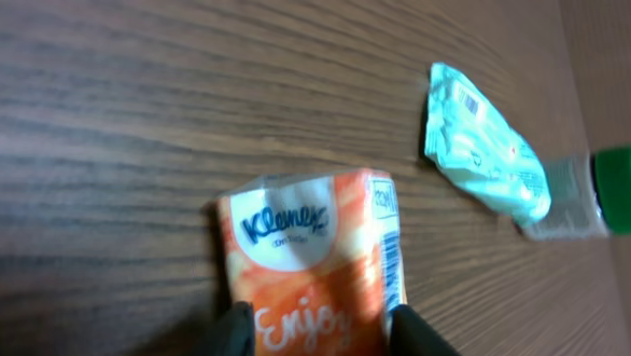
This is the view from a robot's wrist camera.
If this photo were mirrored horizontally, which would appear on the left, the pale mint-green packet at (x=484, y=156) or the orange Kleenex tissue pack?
the pale mint-green packet
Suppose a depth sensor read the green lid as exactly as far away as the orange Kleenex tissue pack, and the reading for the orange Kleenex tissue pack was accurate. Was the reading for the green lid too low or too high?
too low
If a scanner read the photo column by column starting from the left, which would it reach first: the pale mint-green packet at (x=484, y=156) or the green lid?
the pale mint-green packet
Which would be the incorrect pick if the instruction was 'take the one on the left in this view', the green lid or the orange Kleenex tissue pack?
the green lid
